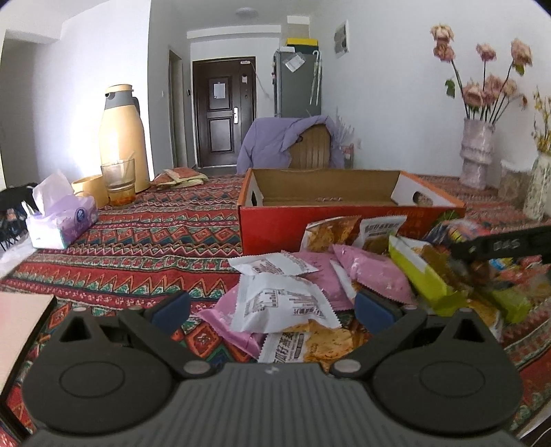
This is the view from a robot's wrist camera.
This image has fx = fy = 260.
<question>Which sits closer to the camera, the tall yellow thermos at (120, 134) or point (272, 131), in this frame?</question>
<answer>The tall yellow thermos at (120, 134).</answer>
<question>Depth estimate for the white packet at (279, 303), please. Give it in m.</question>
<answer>Approximately 0.170 meters.</answer>
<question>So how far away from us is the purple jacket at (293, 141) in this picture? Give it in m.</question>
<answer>The camera is 1.265 meters from the purple jacket at (293, 141).</answer>
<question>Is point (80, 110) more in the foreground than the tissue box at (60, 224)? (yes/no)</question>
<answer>No.</answer>
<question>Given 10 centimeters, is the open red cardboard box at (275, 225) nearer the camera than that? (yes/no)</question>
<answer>No.</answer>
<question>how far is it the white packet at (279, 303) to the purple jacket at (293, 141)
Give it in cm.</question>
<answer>I get 120.9 centimeters.</answer>
